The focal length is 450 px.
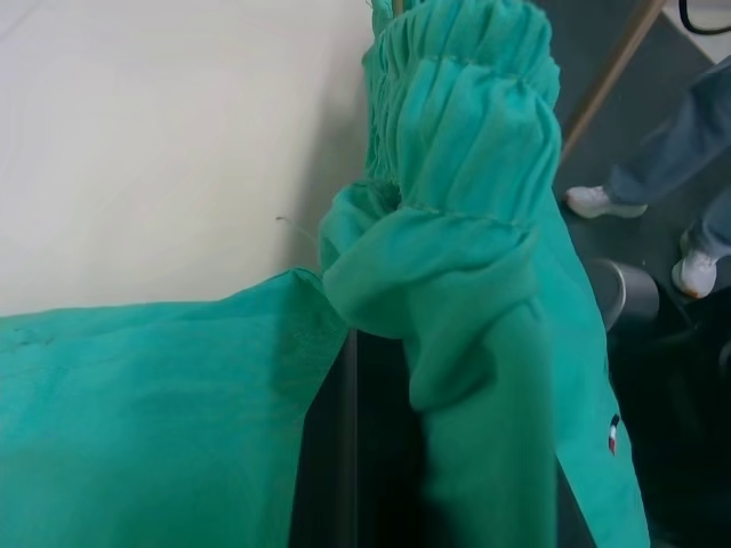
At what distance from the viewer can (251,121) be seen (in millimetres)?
289

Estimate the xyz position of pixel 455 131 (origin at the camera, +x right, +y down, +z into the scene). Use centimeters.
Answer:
(1.3, -2.1, 6.3)

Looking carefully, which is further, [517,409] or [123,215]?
[123,215]

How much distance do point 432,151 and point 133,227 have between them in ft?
0.697

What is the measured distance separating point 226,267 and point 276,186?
0.062 metres

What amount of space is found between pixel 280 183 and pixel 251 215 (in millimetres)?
29

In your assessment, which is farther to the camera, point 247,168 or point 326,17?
point 326,17

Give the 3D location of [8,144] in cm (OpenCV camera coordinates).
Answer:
(-20.3, -7.6, 25.3)

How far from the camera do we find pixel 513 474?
6.1 cm

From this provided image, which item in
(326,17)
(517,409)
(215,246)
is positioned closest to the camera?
(517,409)

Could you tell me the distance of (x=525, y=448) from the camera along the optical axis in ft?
0.199

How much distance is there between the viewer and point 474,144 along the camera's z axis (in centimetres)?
6.2

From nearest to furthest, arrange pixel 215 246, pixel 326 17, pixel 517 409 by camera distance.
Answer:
pixel 517 409 < pixel 215 246 < pixel 326 17

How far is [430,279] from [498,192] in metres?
0.015

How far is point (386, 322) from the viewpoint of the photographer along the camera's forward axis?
0.064 m

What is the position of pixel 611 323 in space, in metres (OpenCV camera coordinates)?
(0.205, 0.038, 0.375)

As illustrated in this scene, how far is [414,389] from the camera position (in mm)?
62

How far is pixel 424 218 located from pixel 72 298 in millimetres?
201

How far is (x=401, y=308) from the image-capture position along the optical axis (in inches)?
2.47

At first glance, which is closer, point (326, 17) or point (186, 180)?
point (186, 180)

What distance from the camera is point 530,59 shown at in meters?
0.068

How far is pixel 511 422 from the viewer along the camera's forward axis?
0.061 metres

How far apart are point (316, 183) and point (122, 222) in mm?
106
